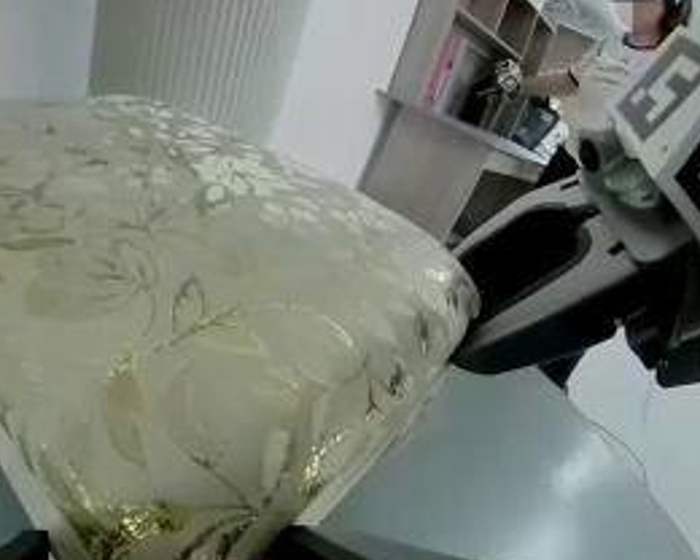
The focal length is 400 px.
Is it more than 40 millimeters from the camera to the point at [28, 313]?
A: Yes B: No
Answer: A: Yes
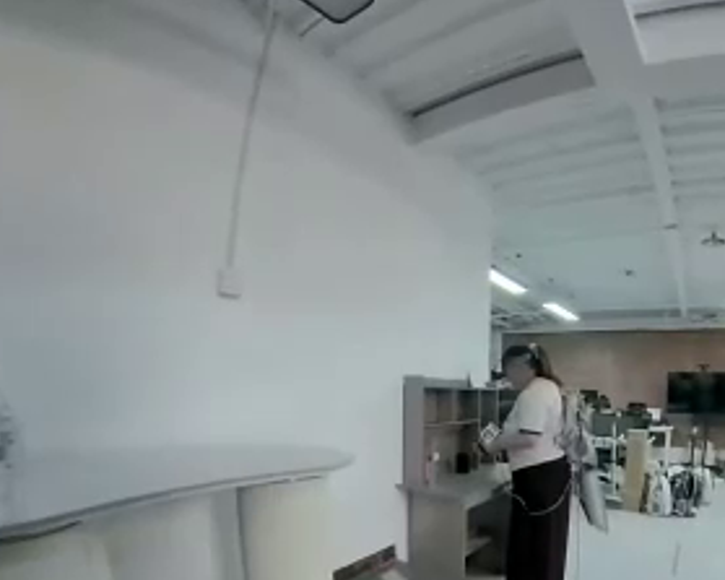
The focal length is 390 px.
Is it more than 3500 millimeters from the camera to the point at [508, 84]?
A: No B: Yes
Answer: A: No
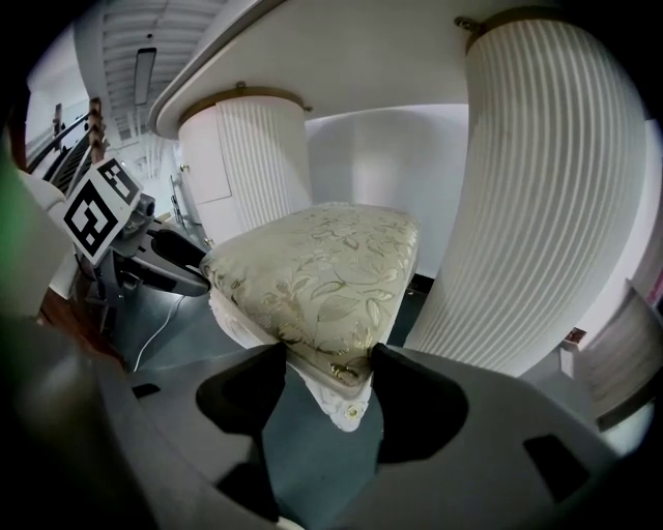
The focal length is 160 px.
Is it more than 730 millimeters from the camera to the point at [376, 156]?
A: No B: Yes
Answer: A: No
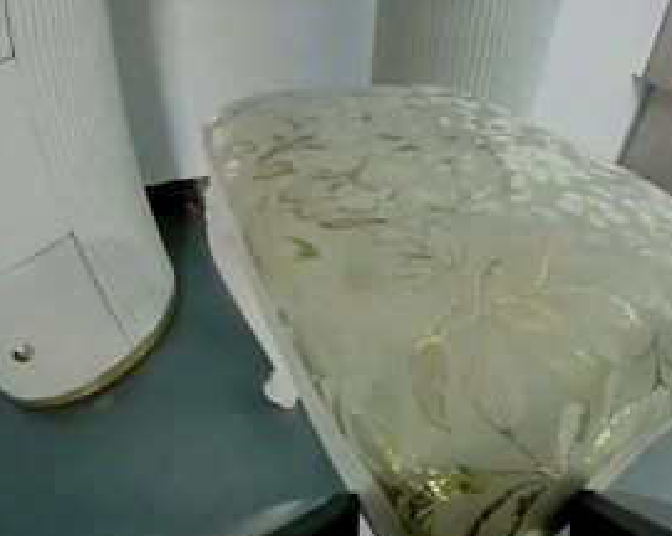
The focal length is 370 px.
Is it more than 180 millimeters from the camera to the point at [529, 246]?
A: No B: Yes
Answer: A: No
